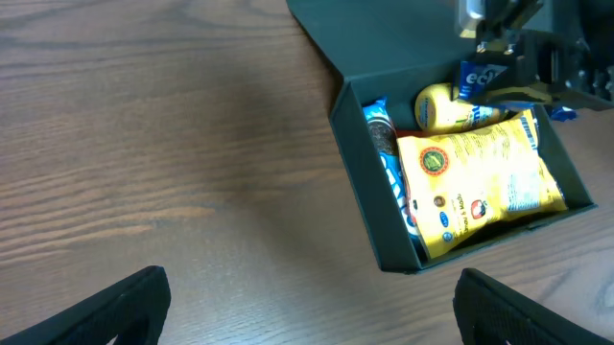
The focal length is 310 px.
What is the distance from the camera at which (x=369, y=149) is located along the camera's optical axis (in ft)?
0.945

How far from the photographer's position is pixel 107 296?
7.1cm

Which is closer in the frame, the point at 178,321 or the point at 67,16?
the point at 178,321

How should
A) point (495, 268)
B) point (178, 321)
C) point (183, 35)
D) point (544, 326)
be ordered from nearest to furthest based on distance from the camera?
point (544, 326)
point (178, 321)
point (495, 268)
point (183, 35)

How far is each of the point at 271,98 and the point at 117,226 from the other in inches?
8.25

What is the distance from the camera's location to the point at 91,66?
342 mm

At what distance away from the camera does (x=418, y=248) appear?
28.2 centimetres

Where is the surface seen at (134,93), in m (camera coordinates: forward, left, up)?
(0.341, 0.193, 0.088)

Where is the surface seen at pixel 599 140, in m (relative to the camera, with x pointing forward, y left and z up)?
(0.418, -0.392, 0.045)

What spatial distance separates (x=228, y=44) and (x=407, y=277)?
1.107ft

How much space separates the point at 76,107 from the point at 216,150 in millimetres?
154

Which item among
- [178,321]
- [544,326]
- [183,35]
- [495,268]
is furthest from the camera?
[183,35]

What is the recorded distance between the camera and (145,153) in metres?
0.324

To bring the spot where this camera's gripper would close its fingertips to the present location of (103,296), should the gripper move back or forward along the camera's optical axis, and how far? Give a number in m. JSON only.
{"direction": "back", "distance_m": 0.025}

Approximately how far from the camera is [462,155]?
289mm

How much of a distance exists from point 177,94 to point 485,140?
325mm

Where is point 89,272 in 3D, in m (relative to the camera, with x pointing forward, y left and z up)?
(0.286, 0.205, -0.092)

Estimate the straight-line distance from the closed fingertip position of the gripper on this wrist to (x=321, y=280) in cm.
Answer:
23.3

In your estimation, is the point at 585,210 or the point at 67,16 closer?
the point at 585,210

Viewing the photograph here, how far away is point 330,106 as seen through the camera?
1.220 feet

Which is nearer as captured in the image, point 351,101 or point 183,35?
point 351,101

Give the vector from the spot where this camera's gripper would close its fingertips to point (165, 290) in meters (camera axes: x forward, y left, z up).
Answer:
(0.000, 0.044, -0.003)

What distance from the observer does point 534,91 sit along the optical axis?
0.238 meters

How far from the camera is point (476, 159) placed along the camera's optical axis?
0.291 m

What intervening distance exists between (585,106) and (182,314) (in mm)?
381

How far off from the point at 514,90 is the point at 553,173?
0.411ft

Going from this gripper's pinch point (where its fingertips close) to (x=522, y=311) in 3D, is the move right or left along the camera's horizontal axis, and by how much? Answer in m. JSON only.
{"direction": "right", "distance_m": 0.047}
